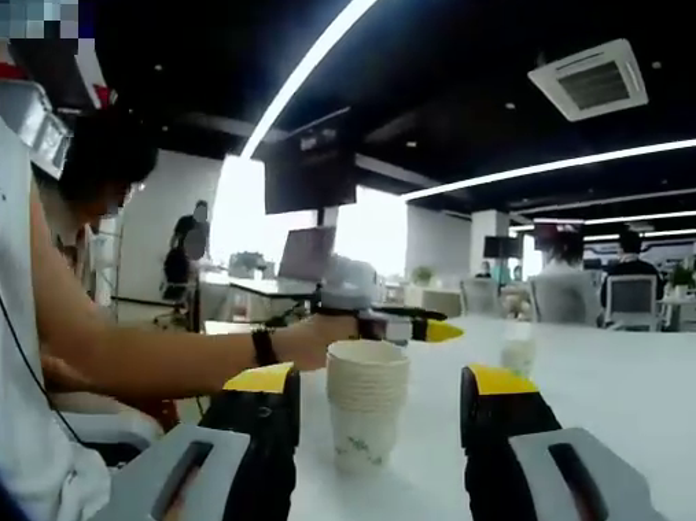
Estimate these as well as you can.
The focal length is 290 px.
The point at 505,130 is more remote from the camera than the point at 256,62 by 2 ft.
The point at 396,225 is more remote from the camera than the point at 512,167 by 7 ft.
The point at 398,221 is more remote from the camera than the point at 260,228 by 4 ft.
